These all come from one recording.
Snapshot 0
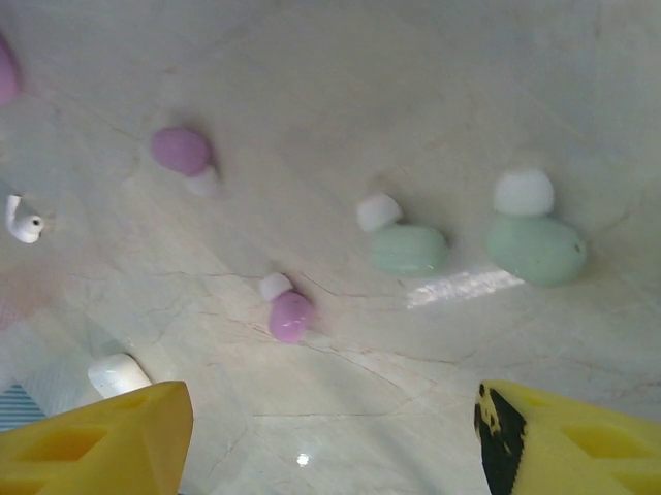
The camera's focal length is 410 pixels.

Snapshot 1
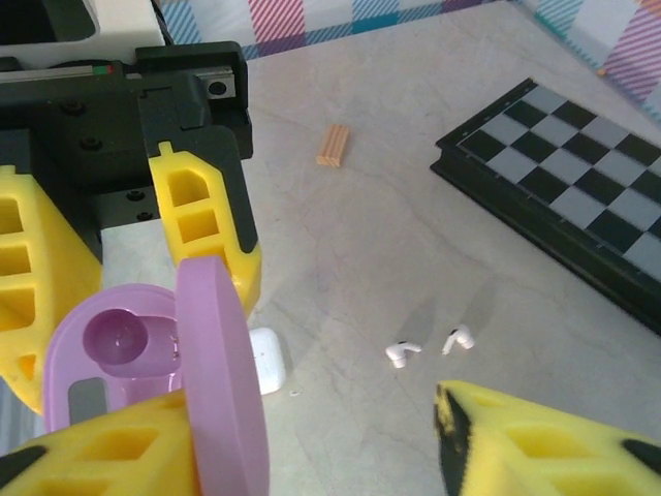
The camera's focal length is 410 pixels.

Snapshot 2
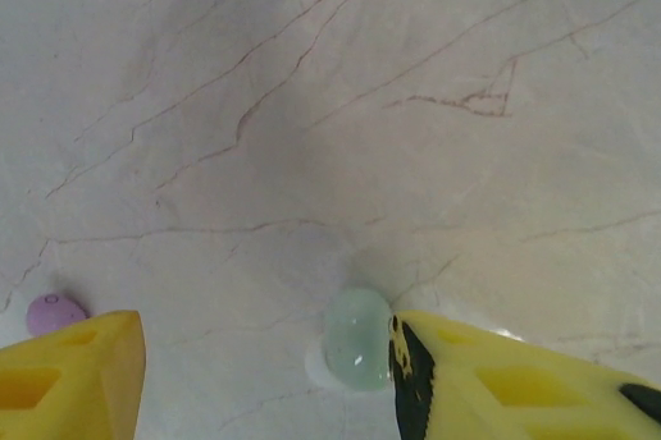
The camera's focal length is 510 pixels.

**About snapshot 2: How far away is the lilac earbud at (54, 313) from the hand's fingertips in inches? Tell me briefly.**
About 3.9 inches.

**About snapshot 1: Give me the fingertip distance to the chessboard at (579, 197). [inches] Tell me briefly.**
approx 16.6 inches

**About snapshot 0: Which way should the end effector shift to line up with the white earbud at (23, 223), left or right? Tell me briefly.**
The white earbud at (23, 223)? left.

